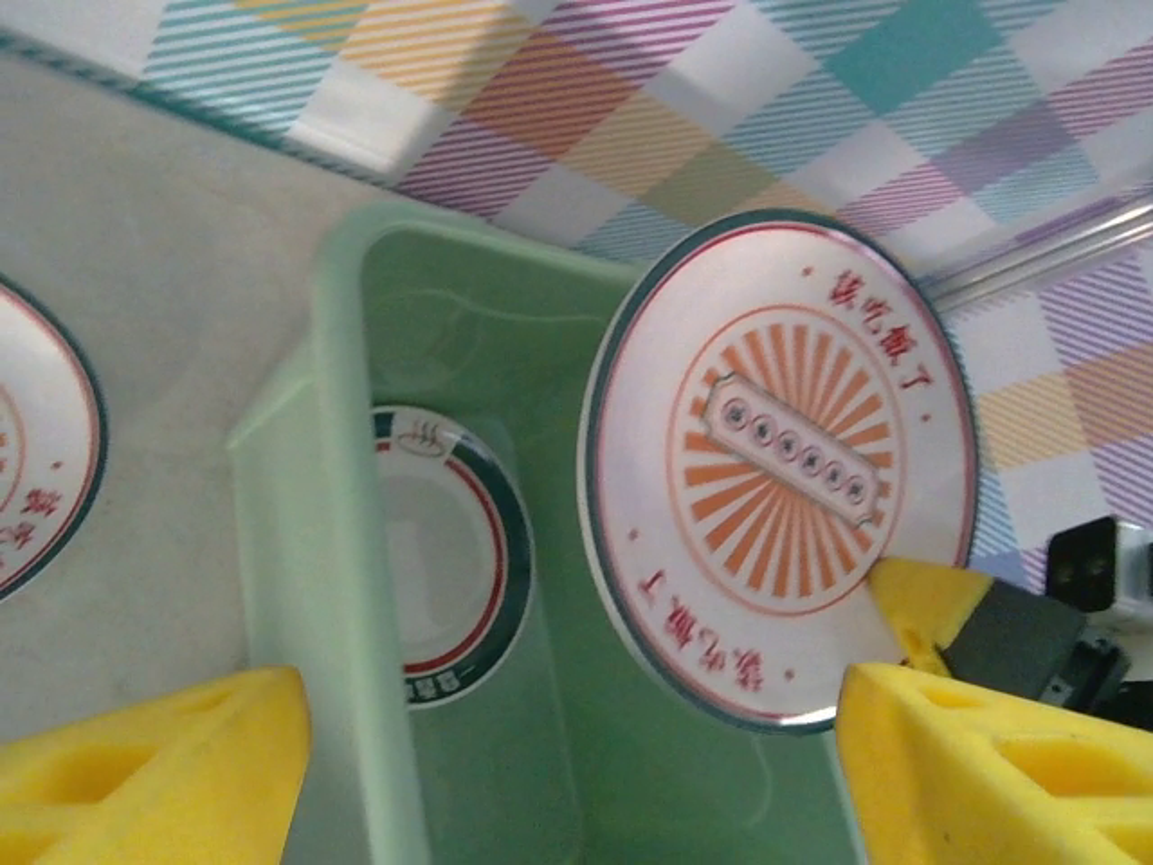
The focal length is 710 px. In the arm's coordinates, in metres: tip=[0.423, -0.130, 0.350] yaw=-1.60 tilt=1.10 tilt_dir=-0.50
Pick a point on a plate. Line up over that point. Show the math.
Plate: pixel (779, 440)
Where the gripper would land: (77, 759)
Offset right in the picture ≈ 0.143 m
Offset up in the picture ≈ 0.101 m
Picture right, in the arm's axes = (cos(yaw), sin(yaw)) = (cos(-1.60), sin(-1.60)) = (-0.029, -1.000)
Picture up, in the arm's axes = (-sin(yaw), cos(yaw)) = (1.000, -0.029)
Move = offset right · picture right + offset up · picture up = 0.143 · (-0.029, -1.000) + 0.101 · (1.000, -0.029) = (0.097, -0.146) m
Goal = tip + move = (0.423, -0.130) + (0.097, -0.146) = (0.520, -0.276) m
Length of the move = √(0.097² + (-0.146)²) = 0.175 m
Lined up already (within 0.02 m)? 0.175 ≥ 0.02, so no
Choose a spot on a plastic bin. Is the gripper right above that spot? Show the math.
Plastic bin: pixel (570, 761)
Where the gripper would land: (77, 759)
Offset right in the picture ≈ 0.290 m
Offset up in the picture ≈ 0.004 m
Picture right, in the arm's axes = (cos(yaw), sin(yaw)) = (cos(-1.60), sin(-1.60)) = (-0.029, -1.000)
Picture up, in the arm's axes = (-sin(yaw), cos(yaw)) = (1.000, -0.029)
Move = offset right · picture right + offset up · picture up = 0.290 · (-0.029, -1.000) + 0.004 · (1.000, -0.029) = (-0.004, -0.290) m
Goal = tip + move = (0.423, -0.130) + (-0.004, -0.290) = (0.419, -0.420) m
Length of the move = √((-0.004)² + (-0.290)²) = 0.290 m
Lined up (within 0.02 m)? 0.290 ≥ 0.02, so no
